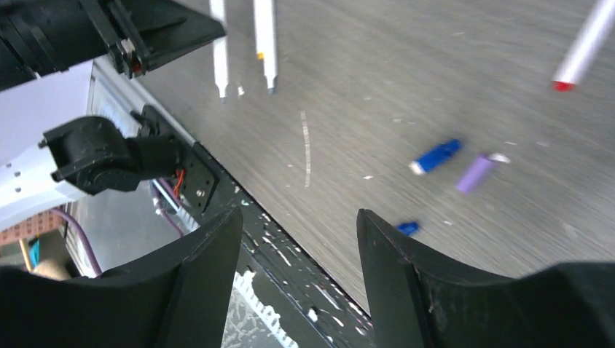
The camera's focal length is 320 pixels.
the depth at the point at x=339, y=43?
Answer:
29.3 cm
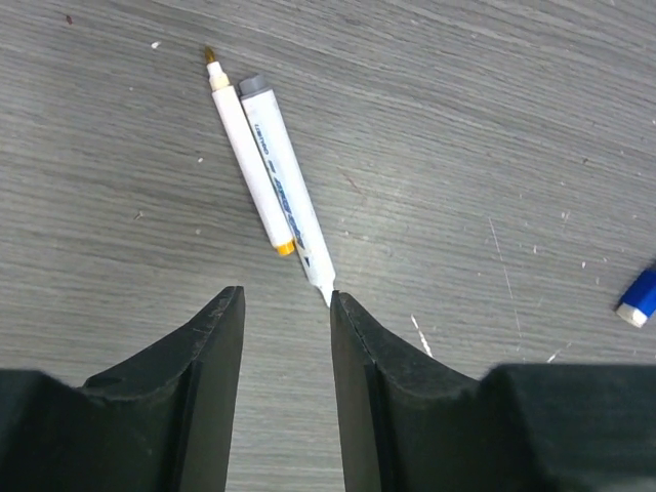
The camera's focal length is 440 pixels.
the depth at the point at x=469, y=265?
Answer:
23.0 cm
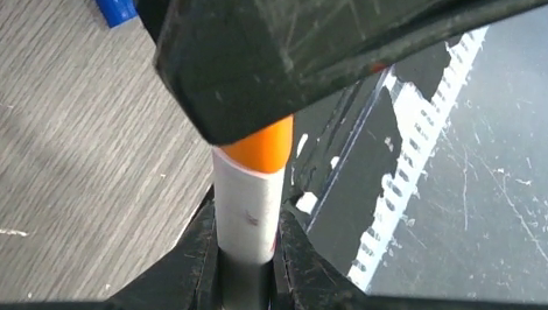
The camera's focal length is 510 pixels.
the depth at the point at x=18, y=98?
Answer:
19.5 cm
